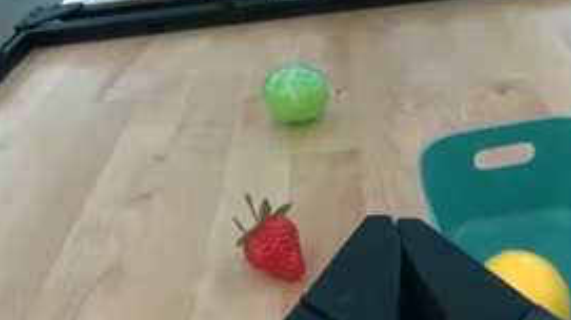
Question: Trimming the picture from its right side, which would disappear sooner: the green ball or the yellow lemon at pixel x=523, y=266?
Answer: the yellow lemon

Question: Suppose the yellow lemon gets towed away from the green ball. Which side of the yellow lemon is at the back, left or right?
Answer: left

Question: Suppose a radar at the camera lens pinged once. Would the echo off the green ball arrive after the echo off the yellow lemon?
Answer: yes

